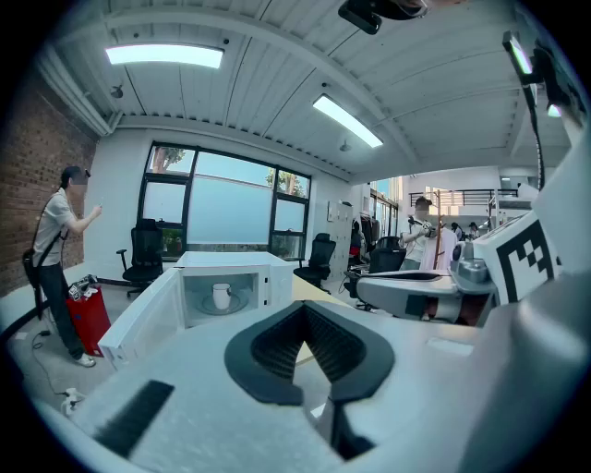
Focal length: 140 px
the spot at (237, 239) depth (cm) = 260
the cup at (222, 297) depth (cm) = 50
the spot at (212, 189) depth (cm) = 230
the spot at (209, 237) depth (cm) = 232
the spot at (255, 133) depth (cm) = 218
